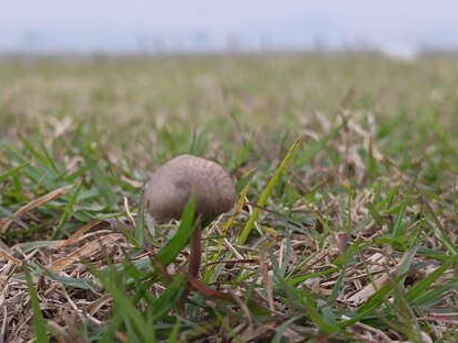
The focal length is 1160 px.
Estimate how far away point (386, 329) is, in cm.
37.4
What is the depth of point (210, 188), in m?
0.354
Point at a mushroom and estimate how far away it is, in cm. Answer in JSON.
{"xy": [185, 188], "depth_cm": 35.3}
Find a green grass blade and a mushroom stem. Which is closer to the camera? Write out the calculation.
Green grass blade: pixel (267, 192), depth ≈ 40.4 cm
Mushroom stem: pixel (196, 250), depth ≈ 36.5 cm
Compare the depths: 36.5 < 40.4
Closer: mushroom stem
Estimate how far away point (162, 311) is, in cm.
35.8
